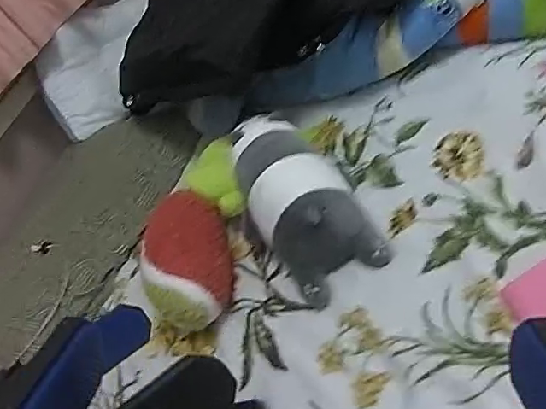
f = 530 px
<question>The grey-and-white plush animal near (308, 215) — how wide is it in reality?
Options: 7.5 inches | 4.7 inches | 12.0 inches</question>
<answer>4.7 inches</answer>
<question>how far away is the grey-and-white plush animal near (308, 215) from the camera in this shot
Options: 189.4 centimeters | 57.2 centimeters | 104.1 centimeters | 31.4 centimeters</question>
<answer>57.2 centimeters</answer>
